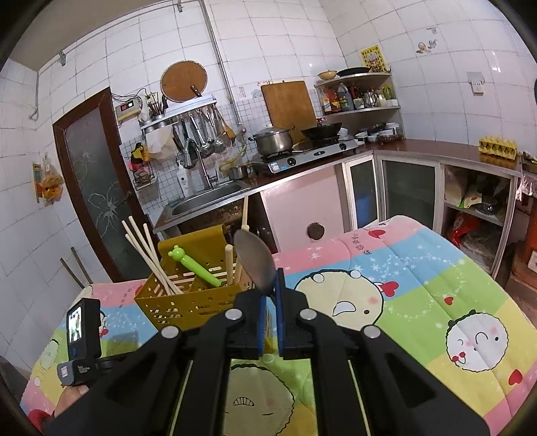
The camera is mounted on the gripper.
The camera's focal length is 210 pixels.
What size is the spoon at (x=254, y=255) along its longest edge in centimetres?
Answer: 4.0 centimetres
Where along the depth axis is the pot at (x=273, y=140), counting from the camera in centimetres?
Answer: 124.5 centimetres
